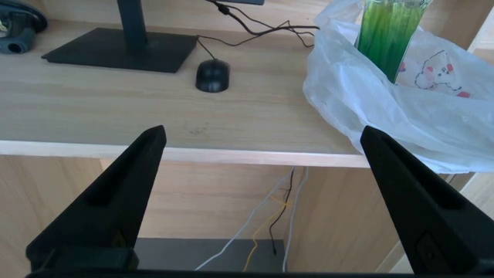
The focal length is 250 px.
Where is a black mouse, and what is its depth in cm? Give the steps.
Position in the image: (213, 69)
Endpoints: (196, 75), (228, 75)
Apparent size = 228 - 196 = 32 px
Real size ≈ 4.9 cm
Depth = focal length × real size / apparent size = 250 × 4.9 / 32 = 38.3 cm
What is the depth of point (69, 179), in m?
0.71
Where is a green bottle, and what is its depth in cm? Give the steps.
Position in the image: (391, 18)
Endpoints: (363, 18), (410, 40)
Apparent size = √((410 - 363)² + (40 - 18)²) = 52 px
Real size ≈ 5.8 cm
Depth = focal length × real size / apparent size = 250 × 5.8 / 52 = 27.9 cm
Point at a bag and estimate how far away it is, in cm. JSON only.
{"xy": [431, 109], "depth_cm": 21.8}
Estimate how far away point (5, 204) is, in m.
0.53
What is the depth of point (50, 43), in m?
0.48
